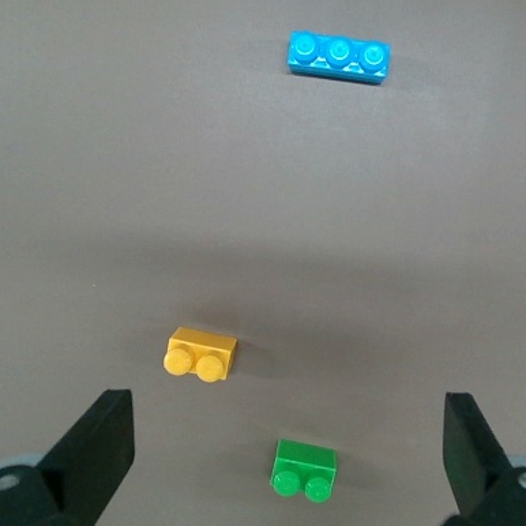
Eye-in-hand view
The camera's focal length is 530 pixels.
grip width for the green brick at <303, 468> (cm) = 6.2
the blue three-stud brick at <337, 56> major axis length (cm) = 9.1
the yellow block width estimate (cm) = 6.2
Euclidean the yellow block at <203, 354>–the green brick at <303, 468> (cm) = 15.3
